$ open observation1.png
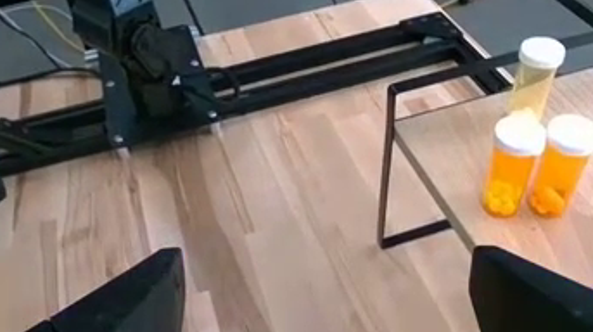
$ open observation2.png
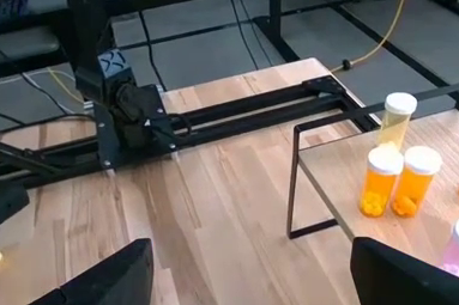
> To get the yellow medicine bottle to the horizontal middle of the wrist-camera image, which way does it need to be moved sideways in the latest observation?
Left
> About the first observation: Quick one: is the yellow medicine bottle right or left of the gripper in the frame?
Right
